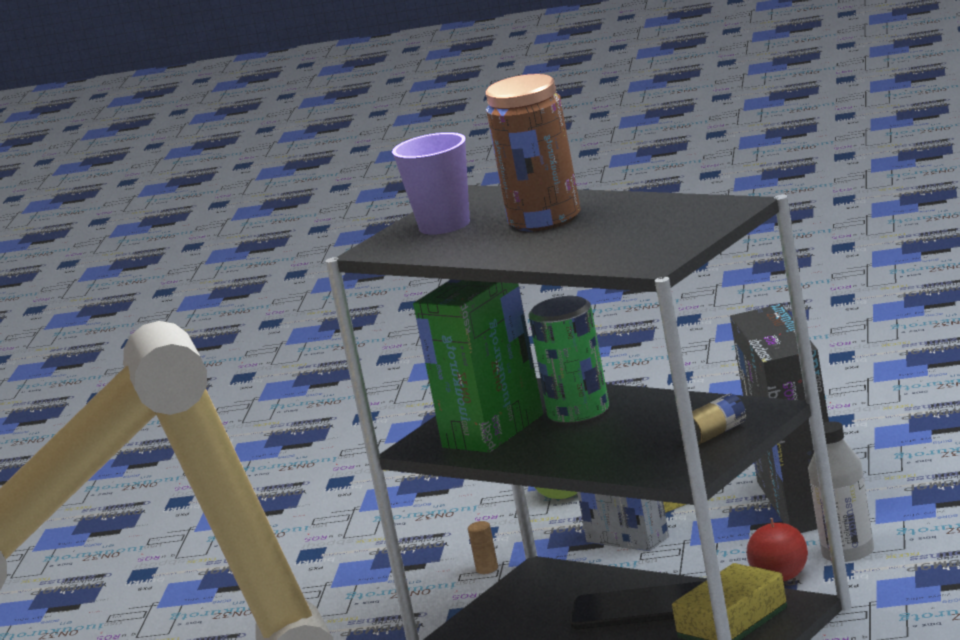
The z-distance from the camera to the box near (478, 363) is 304 centimeters.
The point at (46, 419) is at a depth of 410 centimeters.
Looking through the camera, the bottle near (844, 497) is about 319 centimeters away.
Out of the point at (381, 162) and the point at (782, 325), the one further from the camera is the point at (381, 162).
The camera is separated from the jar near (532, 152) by 296 centimeters.
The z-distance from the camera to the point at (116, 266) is 471 centimeters.
